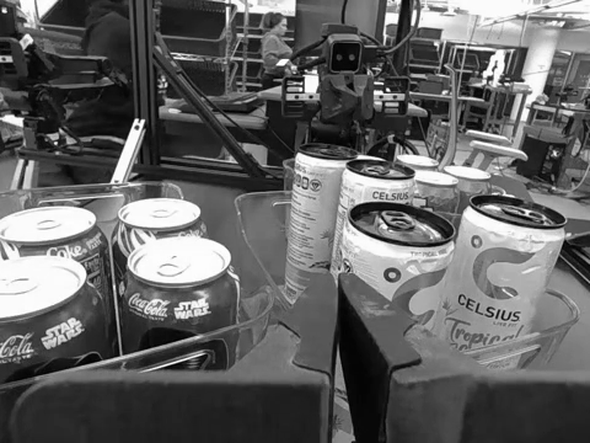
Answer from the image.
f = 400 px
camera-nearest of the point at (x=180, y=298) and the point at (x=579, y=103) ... The point at (x=180, y=298)
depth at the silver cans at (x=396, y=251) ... 19 cm
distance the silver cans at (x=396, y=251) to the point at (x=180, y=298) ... 11 cm
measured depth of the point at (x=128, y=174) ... 73 cm
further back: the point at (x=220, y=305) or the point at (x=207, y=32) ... The point at (x=207, y=32)
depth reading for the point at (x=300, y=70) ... 58 cm
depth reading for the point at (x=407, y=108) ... 57 cm
